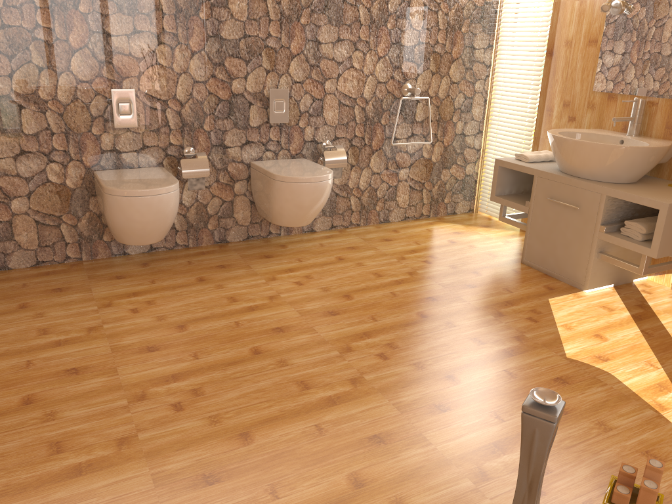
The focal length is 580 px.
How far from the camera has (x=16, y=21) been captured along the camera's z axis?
275 centimetres

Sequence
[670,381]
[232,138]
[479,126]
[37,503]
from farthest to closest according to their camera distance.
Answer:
[479,126], [232,138], [670,381], [37,503]

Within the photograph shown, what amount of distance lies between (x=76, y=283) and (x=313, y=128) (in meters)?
1.65

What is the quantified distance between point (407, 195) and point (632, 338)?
6.26 feet

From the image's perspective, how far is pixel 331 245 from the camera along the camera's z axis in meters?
3.66

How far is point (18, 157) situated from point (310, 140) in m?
1.63

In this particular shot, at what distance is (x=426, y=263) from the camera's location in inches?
135

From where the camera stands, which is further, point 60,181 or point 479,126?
point 479,126

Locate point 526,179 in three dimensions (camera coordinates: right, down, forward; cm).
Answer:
(121, -46, 370)

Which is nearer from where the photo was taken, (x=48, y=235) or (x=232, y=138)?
(x=48, y=235)

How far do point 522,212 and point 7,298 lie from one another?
116 inches

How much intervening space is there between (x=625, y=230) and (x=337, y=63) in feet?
6.23

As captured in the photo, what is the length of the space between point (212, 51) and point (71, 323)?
163 centimetres

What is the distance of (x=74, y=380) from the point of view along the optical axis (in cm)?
213

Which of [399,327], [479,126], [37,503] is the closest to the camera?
[37,503]

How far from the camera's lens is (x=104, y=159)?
10.2ft

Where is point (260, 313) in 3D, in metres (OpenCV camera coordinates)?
(-0.35, 0.29, 2.72)

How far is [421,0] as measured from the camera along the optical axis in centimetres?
371

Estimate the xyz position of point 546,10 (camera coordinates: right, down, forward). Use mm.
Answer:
(1337, -1529, 3689)

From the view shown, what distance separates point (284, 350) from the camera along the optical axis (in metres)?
2.40

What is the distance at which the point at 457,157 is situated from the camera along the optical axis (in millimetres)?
4249

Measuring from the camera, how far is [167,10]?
304cm
